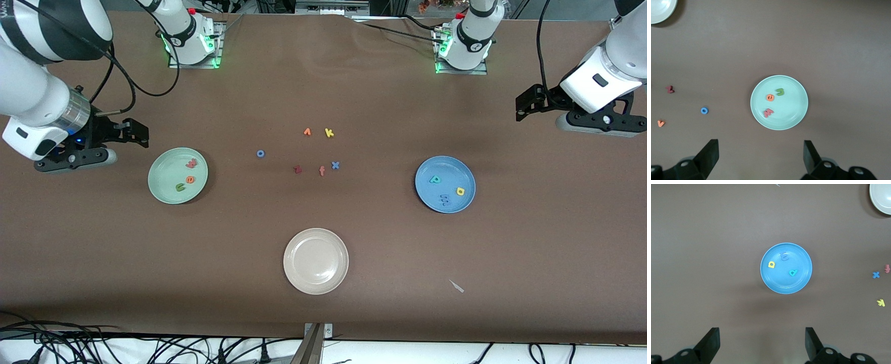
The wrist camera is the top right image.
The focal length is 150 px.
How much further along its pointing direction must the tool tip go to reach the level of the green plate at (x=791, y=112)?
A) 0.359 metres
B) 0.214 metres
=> A)
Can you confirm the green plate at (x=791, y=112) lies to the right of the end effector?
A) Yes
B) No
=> A)
